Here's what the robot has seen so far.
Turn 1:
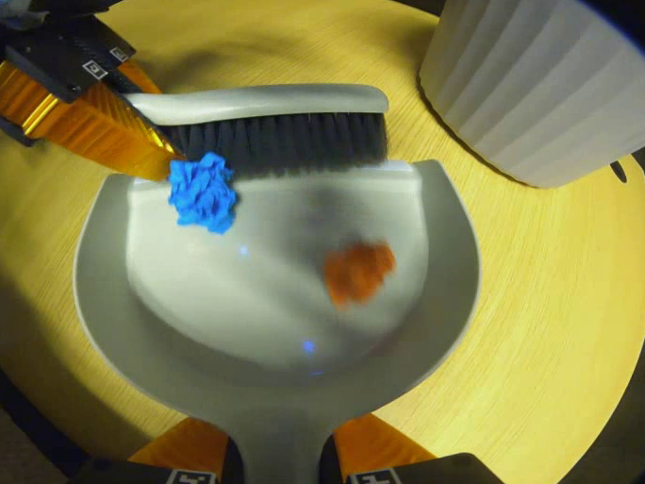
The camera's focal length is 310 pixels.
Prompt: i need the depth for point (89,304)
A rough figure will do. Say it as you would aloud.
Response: eleven centimetres

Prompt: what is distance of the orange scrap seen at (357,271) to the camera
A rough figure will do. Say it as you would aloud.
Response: seventeen centimetres

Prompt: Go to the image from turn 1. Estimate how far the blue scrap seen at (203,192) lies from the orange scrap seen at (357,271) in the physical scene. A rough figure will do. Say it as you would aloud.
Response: ten centimetres

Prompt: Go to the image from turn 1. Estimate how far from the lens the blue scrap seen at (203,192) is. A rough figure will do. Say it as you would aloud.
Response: sixteen centimetres

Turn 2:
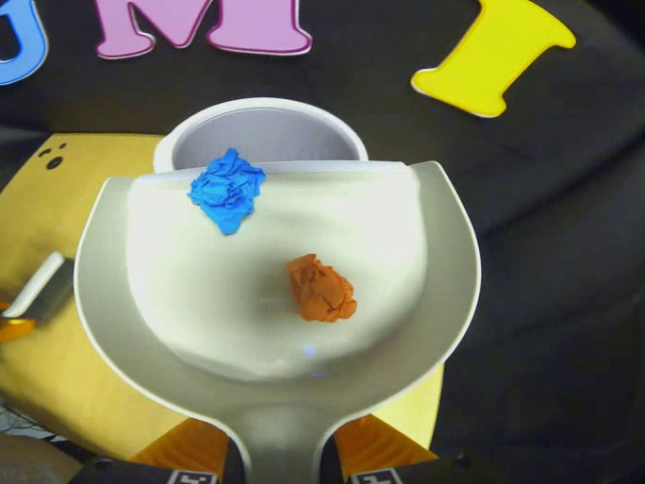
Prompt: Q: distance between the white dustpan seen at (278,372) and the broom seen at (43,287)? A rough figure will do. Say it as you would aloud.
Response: forty-nine centimetres

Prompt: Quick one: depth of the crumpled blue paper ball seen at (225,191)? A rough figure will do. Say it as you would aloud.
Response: sixteen centimetres

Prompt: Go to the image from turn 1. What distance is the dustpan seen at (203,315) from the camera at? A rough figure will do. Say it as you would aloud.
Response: fifteen centimetres

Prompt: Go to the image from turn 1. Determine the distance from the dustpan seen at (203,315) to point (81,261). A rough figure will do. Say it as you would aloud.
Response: eight centimetres

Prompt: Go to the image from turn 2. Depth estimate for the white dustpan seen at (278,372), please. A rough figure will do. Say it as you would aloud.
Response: fourteen centimetres

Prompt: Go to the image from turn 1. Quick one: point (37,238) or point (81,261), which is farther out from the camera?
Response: point (37,238)

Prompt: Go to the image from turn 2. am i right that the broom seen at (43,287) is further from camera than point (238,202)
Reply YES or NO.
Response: YES

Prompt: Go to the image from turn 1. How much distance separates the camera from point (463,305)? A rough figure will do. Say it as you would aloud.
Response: thirteen centimetres

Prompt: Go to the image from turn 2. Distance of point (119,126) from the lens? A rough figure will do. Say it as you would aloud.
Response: fifty-seven centimetres

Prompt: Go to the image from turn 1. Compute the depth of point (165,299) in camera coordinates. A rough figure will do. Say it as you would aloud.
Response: fifteen centimetres

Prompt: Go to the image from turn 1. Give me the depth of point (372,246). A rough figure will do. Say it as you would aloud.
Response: seventeen centimetres

